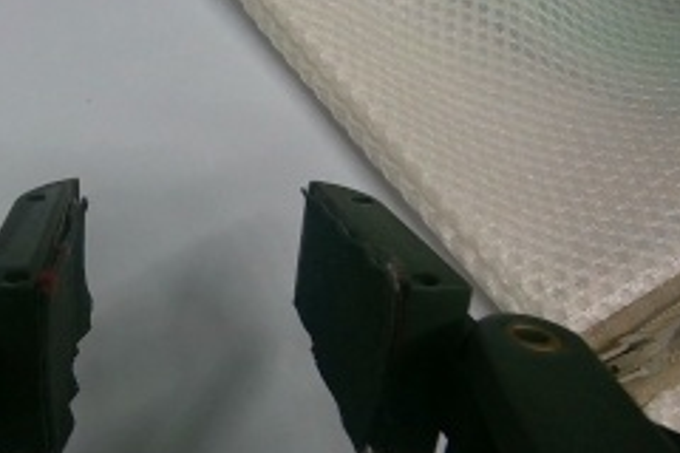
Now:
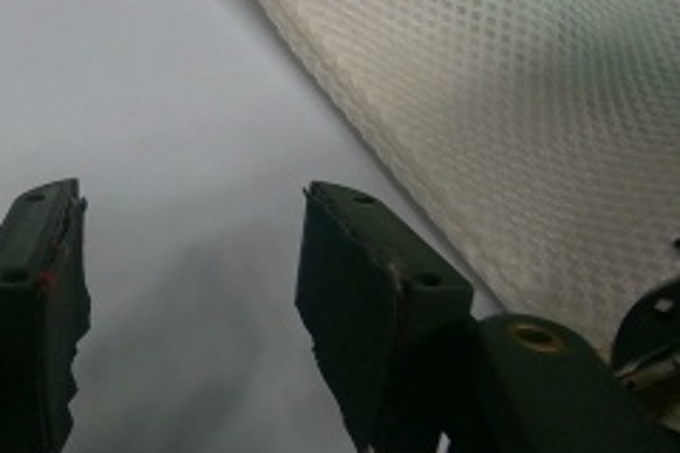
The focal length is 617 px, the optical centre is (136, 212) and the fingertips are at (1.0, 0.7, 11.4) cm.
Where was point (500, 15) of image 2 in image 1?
out of view
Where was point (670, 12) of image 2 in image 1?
out of view
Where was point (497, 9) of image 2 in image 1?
out of view
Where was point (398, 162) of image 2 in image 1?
[369, 141]
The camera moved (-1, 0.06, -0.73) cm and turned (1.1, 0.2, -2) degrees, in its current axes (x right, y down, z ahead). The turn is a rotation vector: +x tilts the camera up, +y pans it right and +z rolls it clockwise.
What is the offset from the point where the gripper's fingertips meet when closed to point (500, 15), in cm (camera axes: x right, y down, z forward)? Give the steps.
Same point in image 1: out of view, so can't triangulate
Depth by eye: about 17.9 cm
Right of the camera: about 10.7 cm
Down from the camera: about -5.8 cm
Offset = (right, down, depth) - fingertips = (10.7, -5.8, 17.9) - (1.0, 0.7, 11.4) = (9.7, -6.5, 6.5) cm
Would closing now pinch that exact spot? no
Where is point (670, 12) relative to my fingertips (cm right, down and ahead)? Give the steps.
Same point in image 1: out of view, so can't triangulate
Depth by eye: about 18.7 cm
Right of the camera = (x - centre x) * depth / focal length = (670 - 136) * 18.7 / 617 = 16.2 cm
Down from the camera = (y - centre y) * depth / focal length = (12 - 212) * 18.7 / 617 = -6.1 cm
Offset = (right, down, depth) - fingertips = (16.2, -6.1, 18.7) - (1.0, 0.7, 11.4) = (15.2, -6.8, 7.3) cm
Would closing now pinch that exact spot? no
